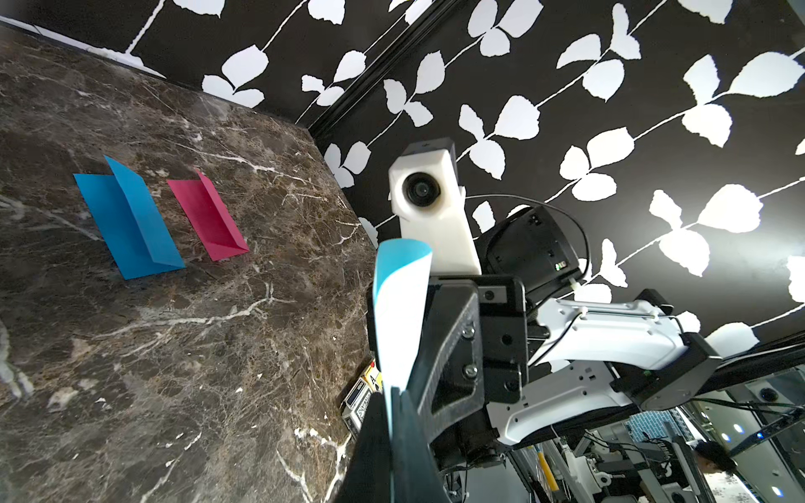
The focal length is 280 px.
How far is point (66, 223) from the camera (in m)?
0.265
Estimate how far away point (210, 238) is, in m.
0.381
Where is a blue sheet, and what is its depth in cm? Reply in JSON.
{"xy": [131, 217], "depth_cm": 31.1}
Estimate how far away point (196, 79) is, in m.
0.518
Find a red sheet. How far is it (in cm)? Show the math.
Pixel: (207, 222)
Opposite edges: (188, 180), (232, 256)
Span in the image = √((232 − 188)² + (256 − 180)²) = 88 px
True span ≈ 11.9 cm
Depth = focal length × true span / span in the image = 280 × 11.9 / 88 = 37.9 cm
